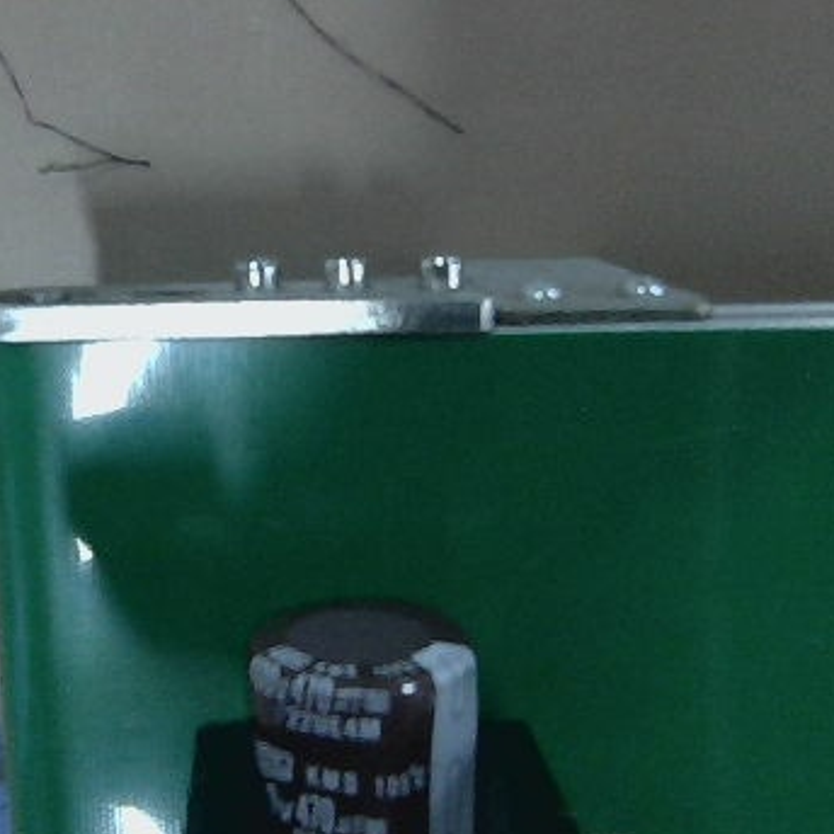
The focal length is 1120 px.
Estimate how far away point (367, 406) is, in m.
0.170
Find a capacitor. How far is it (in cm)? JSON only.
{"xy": [360, 687], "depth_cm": 14.0}
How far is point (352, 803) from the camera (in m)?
0.141
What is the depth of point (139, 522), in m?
0.174
